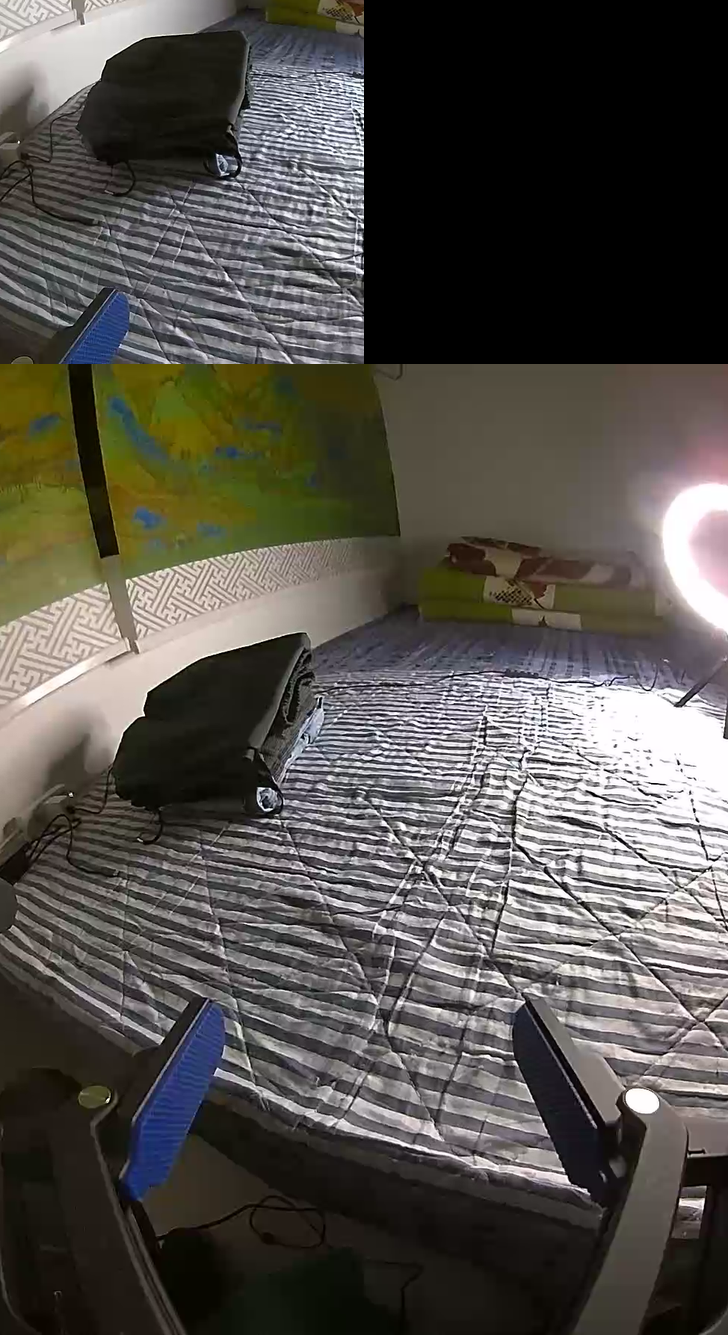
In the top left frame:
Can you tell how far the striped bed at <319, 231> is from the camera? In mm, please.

480 millimetres.

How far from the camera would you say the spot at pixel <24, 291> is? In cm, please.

42.9 centimetres.

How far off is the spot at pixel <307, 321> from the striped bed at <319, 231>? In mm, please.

164 millimetres.

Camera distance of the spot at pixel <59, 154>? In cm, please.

71.6 centimetres.

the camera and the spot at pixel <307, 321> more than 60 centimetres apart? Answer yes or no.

No.

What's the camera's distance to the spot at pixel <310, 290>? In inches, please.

15.5 inches.

